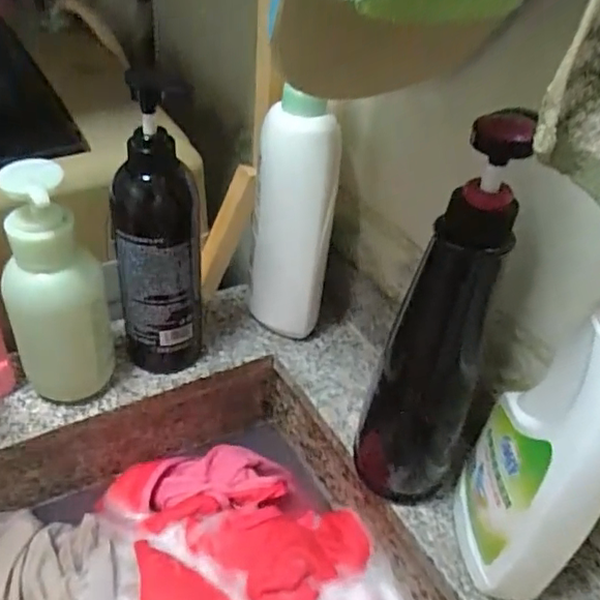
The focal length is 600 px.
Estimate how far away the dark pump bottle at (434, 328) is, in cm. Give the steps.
Edge pixels: (514, 109), (388, 500)
Real size ≈ 25.3 cm
Size in pixels = √((514 - 388)² + (500 - 109)²) = 411 px
Distance = focal length × real size / size in pixels = 600 × 25.3 / 411 = 36.9 cm
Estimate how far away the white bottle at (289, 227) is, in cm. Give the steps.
Edge pixels: (302, 92), (284, 336)
Real size ≈ 21.4 cm
Size in pixels = √((302 - 284)² + (336 - 92)²) = 245 px
Distance = focal length × real size / size in pixels = 600 × 21.4 / 245 = 52.4 cm
